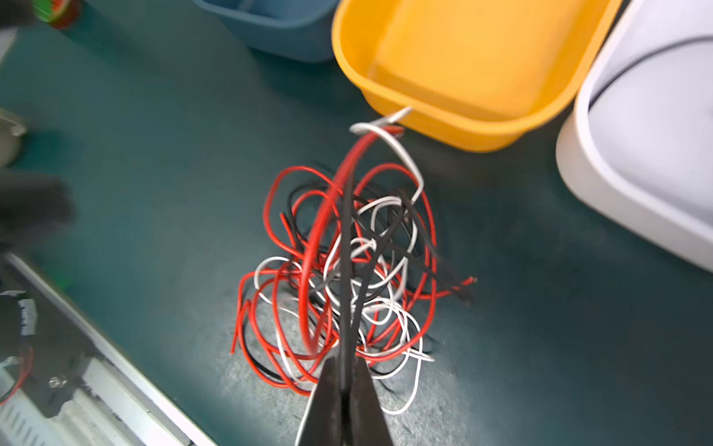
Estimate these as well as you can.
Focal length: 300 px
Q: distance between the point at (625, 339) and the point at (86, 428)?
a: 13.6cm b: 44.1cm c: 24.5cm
b
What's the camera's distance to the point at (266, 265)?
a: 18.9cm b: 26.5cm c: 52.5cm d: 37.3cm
b
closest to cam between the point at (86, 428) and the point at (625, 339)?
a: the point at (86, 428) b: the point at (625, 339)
b
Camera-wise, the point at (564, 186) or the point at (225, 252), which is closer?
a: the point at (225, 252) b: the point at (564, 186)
b
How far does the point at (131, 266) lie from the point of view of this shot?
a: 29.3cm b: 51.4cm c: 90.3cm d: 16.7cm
a
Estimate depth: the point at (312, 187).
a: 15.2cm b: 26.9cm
b
